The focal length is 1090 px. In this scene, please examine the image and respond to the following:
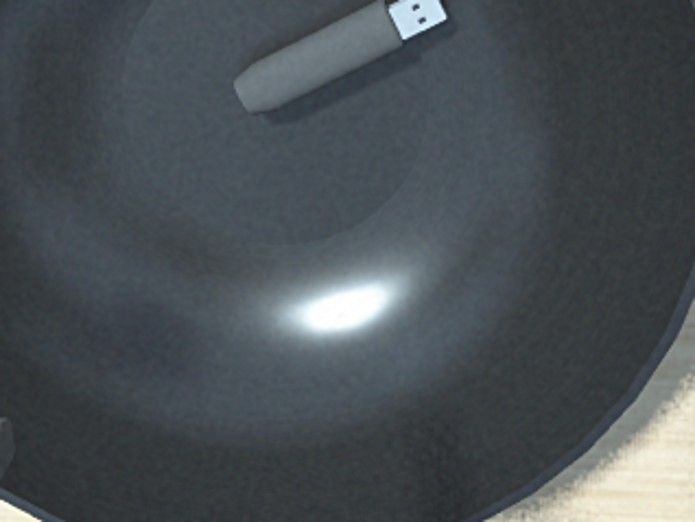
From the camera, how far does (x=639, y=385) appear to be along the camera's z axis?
0.238 meters

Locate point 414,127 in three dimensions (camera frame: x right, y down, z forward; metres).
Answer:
(0.017, -0.035, 0.283)

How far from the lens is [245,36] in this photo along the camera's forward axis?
0.274 m

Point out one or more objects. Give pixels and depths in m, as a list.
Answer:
- plug (335, 51): 0.261 m
- bowl (195, 241): 0.296 m

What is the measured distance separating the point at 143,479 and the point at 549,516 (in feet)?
0.432

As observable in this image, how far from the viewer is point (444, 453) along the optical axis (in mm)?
272

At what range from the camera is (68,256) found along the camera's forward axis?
287mm

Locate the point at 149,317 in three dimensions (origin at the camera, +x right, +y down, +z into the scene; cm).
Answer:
(-5.3, 1.5, 29.4)

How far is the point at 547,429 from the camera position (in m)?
0.256

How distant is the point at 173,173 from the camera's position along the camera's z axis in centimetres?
28.9

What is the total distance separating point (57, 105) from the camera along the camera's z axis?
279mm

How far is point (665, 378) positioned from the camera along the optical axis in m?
0.315
